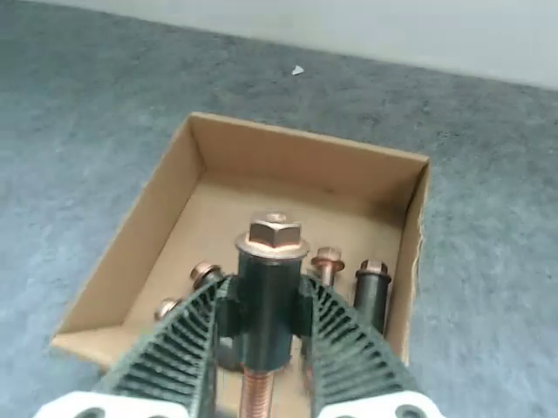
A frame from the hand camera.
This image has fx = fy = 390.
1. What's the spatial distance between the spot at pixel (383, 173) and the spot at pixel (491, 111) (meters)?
0.133 meters
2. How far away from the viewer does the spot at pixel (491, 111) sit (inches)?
12.2 inches
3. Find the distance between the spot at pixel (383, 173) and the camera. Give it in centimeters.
24.3 centimeters
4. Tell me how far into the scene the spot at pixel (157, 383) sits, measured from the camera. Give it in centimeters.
8.0 centimeters
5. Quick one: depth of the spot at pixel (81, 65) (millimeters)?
369 millimeters
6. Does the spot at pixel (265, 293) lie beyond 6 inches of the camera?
no
